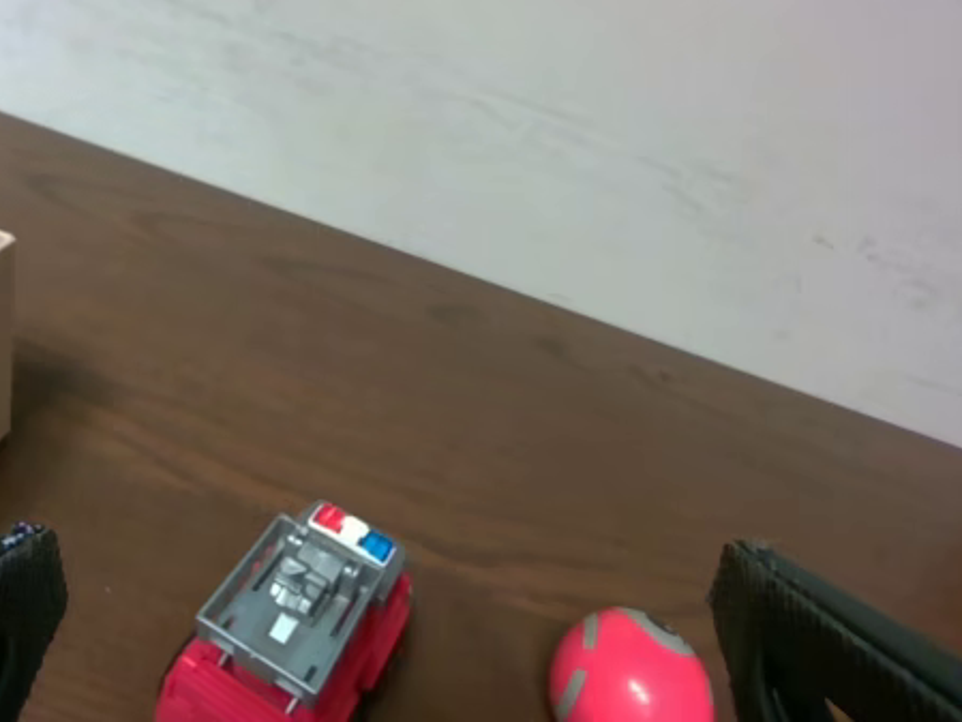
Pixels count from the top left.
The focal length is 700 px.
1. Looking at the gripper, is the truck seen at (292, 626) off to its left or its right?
Left!
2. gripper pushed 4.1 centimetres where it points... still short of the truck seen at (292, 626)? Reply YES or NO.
YES.
